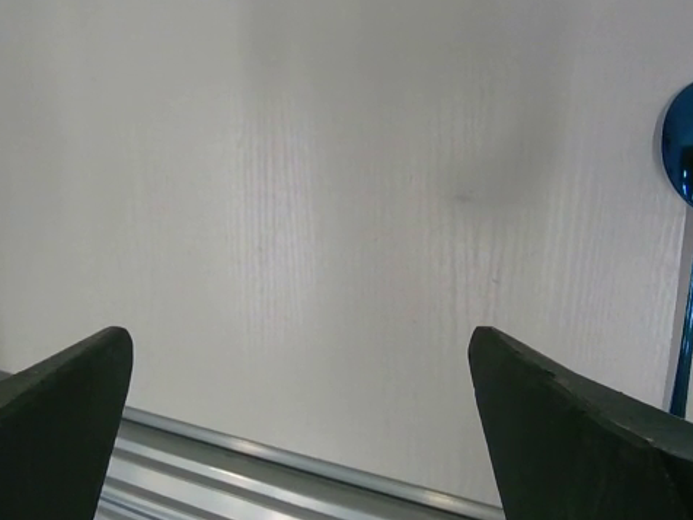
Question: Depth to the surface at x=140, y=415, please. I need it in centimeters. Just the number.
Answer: 41.8

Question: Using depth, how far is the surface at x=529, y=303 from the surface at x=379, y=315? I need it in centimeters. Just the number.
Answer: 8.0

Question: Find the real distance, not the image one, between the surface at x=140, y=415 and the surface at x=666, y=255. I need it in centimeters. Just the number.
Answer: 35.6

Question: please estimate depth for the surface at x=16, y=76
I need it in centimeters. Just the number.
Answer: 38.3

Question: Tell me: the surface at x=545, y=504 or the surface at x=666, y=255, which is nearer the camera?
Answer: surface at x=545, y=504

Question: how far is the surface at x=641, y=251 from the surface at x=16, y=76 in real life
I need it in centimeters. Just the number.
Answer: 40.3

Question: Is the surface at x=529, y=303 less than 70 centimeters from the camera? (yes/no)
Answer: yes

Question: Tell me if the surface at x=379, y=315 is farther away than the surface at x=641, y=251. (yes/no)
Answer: yes

